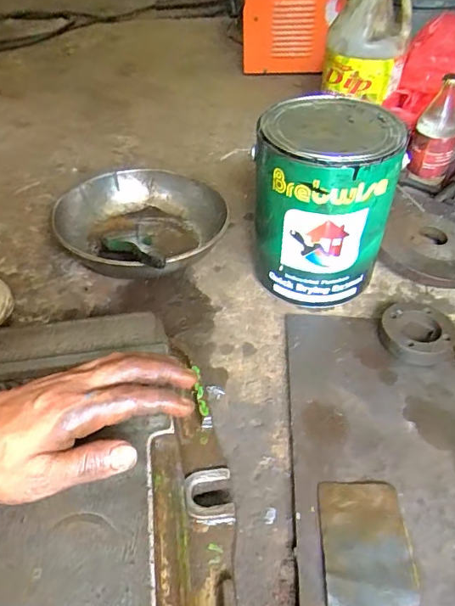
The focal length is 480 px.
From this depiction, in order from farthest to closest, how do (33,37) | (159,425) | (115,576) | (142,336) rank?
(33,37), (142,336), (159,425), (115,576)

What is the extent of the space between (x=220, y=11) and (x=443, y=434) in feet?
4.689

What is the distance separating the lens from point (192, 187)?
75.5cm

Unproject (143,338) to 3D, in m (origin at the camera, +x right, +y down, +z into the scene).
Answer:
(-0.072, 0.030, 0.404)

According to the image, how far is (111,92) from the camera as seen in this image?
1.284 metres

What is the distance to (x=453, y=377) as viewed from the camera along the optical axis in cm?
52.0

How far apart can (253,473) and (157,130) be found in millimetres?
823

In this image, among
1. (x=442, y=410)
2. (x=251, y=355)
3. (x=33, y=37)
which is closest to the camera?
(x=442, y=410)

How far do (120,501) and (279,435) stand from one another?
21.4cm

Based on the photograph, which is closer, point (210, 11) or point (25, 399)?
point (25, 399)

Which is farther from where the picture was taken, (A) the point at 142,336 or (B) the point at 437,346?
(B) the point at 437,346

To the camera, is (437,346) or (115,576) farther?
(437,346)

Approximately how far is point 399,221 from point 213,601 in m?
0.517

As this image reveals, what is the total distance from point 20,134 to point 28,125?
0.133 ft

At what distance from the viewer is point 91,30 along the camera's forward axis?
5.497 feet

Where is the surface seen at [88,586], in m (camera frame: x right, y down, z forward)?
(-0.079, 0.161, 0.269)

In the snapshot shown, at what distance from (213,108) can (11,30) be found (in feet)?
3.786

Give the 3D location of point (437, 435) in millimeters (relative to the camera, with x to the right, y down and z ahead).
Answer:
(208, 131, 469)

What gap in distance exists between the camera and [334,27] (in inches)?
32.36

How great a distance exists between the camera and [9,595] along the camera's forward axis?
268 mm

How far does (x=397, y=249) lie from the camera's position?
0.635 metres

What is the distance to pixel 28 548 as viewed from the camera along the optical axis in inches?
11.22

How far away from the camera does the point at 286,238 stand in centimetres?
54.6
